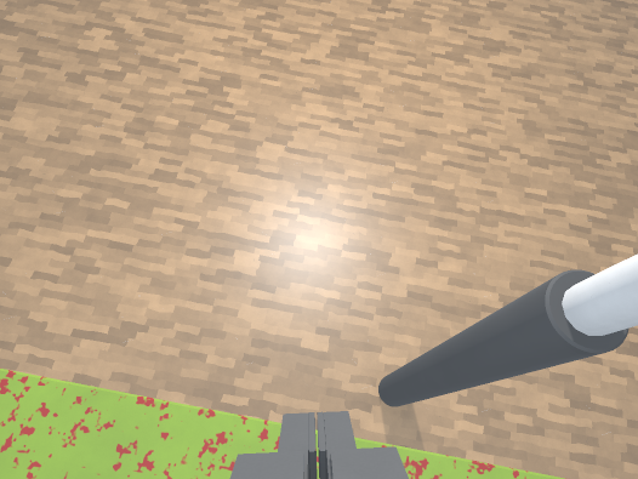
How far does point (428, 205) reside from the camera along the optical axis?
1538mm

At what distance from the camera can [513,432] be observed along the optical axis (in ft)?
4.117

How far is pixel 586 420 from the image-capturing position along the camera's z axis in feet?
4.210

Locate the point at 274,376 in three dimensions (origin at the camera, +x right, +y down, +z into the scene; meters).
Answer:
(-0.128, 0.393, 1.268)

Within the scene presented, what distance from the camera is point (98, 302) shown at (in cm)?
131.7

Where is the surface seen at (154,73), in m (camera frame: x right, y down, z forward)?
(-0.623, -0.628, 1.684)

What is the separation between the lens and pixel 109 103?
1.612 meters

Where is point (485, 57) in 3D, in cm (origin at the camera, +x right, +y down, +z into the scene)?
(69.1, -75.4, 184.7)

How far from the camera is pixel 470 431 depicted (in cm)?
124.7

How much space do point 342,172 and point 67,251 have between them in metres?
0.926

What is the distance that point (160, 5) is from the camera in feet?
6.005

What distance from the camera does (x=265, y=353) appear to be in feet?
4.241

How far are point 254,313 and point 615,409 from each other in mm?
1105

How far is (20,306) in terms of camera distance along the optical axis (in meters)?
1.296
